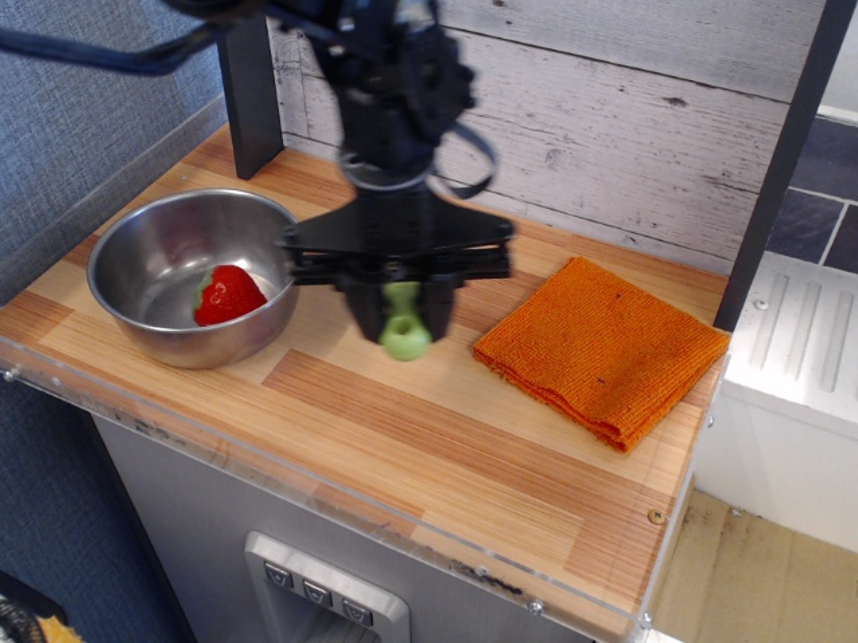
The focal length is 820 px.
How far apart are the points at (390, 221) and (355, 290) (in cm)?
4.3
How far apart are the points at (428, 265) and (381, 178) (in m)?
0.07
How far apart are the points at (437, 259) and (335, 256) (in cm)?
4.8
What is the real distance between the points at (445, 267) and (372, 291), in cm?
3.5
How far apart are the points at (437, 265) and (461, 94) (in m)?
0.08
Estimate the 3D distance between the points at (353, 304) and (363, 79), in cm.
11.3
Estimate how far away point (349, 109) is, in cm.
30.1
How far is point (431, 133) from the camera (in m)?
0.30
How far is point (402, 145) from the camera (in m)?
0.30
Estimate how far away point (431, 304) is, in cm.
37.6
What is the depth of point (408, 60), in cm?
26.7
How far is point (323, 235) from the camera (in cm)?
35.9
